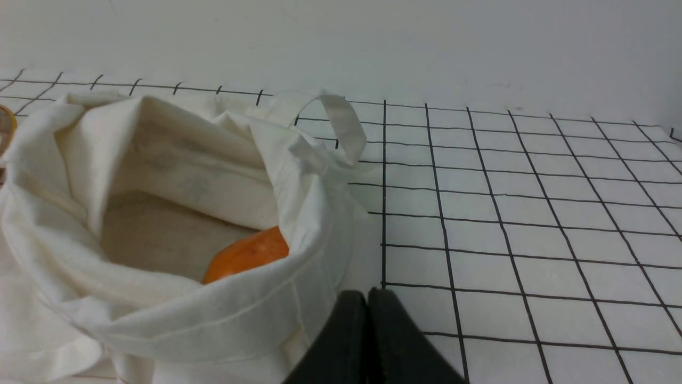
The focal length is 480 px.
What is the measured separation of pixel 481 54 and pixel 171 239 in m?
0.359

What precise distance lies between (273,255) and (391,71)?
12.43 inches

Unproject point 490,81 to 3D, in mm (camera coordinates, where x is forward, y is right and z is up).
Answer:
(523, 162, 124)

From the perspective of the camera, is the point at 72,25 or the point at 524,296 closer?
the point at 524,296

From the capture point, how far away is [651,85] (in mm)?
520

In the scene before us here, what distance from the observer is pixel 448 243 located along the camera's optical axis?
0.348 m

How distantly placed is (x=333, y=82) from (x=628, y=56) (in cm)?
30.7

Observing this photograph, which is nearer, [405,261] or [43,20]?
[405,261]

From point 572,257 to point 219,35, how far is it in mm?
393

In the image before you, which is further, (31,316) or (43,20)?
(43,20)

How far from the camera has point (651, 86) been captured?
52.0 centimetres

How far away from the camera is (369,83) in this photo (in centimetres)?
52.9

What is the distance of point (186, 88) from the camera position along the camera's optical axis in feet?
1.729

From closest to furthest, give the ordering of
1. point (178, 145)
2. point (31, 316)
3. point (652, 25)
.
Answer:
point (31, 316)
point (178, 145)
point (652, 25)

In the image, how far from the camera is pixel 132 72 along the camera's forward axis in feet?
1.719

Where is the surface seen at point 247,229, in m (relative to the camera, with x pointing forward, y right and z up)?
(0.343, -0.067, -0.024)

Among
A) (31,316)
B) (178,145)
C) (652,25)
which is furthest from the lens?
(652,25)

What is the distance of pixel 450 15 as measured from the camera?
1.558 feet

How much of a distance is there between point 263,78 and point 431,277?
0.311 metres

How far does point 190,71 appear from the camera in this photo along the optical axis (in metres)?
0.524

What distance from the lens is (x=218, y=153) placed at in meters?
0.332

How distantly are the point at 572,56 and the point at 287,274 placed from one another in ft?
1.441

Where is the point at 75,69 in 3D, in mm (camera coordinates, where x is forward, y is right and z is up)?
(520, -285, 136)
